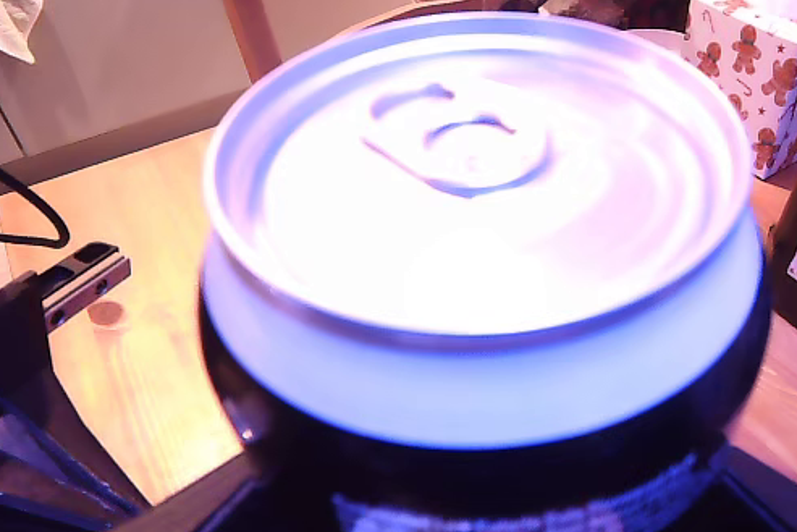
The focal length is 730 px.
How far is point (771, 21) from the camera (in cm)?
56.5
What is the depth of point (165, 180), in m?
0.671
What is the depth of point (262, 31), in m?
0.706
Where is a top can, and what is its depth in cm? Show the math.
Pixel: (445, 175)
Edges: (206, 174), (749, 174)
Span in pixels = 749 - 206 = 543 px
Actual span ≈ 5.2 cm
Depth = focal length · actual span / span in pixels = 730 · 5.2 / 543 = 7.0 cm
